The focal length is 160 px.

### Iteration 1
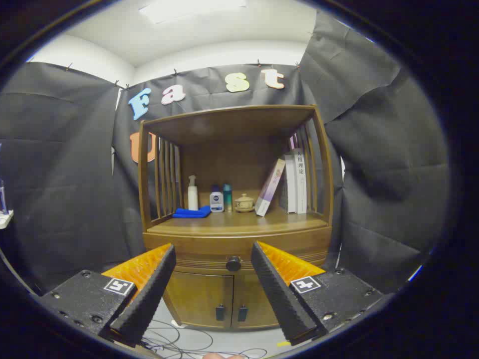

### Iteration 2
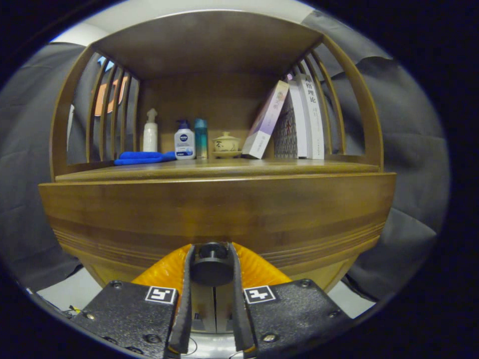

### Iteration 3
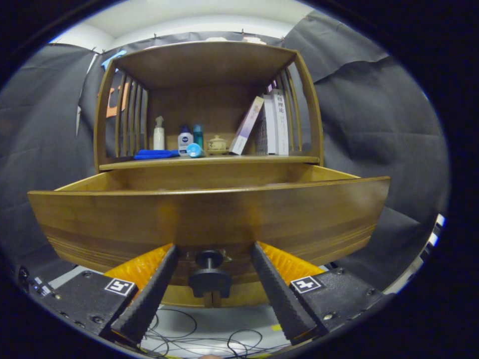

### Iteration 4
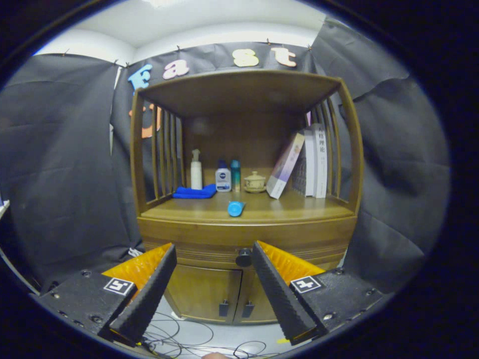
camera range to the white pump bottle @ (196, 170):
62.2 cm
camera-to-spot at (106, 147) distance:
85.8 cm
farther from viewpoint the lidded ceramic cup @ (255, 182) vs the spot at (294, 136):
The lidded ceramic cup @ (255, 182)
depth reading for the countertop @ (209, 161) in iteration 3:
31.5 cm
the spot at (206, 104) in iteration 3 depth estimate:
61.0 cm
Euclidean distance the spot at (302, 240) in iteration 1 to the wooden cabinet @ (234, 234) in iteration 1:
18.7 cm
